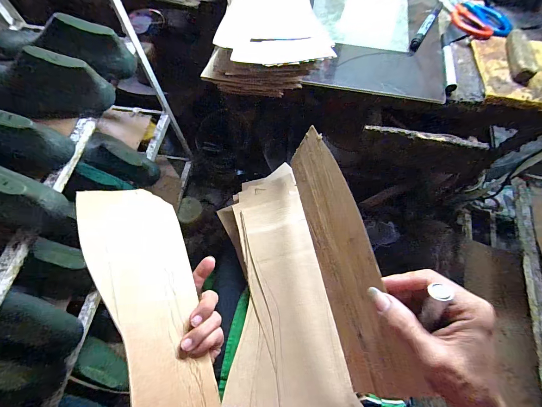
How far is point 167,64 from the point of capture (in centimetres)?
92.7

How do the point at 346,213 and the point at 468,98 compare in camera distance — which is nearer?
the point at 346,213

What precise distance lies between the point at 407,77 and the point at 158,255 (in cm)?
49.5

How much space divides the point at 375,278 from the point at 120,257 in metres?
0.297

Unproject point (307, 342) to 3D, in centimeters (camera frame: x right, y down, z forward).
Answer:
(4.9, 19.0, 37.0)

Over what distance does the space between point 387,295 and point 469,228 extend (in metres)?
0.830

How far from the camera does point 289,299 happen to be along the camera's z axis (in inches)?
15.54

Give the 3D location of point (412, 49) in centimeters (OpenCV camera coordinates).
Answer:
(26.1, -28.5, 50.0)

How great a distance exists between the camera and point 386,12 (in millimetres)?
548

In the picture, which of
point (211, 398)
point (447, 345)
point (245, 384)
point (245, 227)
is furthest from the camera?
point (245, 227)

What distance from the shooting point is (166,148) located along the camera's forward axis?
1.015 m

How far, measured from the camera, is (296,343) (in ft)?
1.211

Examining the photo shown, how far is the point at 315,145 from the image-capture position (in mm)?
374

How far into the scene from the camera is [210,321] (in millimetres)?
324

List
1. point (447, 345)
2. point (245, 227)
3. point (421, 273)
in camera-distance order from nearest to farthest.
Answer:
point (447, 345) → point (421, 273) → point (245, 227)

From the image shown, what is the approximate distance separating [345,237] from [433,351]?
13.5cm

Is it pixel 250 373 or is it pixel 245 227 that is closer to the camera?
pixel 250 373

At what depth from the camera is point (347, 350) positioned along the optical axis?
1.025 feet

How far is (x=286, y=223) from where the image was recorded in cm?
42.7

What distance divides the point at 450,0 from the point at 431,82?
0.247 meters

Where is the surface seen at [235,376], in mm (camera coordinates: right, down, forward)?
(-46, 227, 354)

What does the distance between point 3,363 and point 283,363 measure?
1.594 ft
